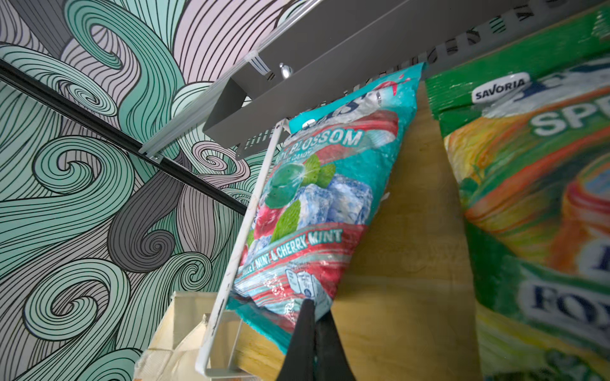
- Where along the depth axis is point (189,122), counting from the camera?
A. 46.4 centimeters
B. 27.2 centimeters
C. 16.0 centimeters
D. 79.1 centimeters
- A
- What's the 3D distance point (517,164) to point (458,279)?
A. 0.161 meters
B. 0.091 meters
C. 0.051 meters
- C
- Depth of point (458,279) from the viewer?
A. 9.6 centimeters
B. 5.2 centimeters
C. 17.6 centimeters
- A
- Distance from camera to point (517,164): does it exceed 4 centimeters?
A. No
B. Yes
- B
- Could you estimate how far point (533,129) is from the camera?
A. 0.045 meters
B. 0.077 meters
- B
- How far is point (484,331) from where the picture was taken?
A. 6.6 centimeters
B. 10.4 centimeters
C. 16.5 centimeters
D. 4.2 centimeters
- A
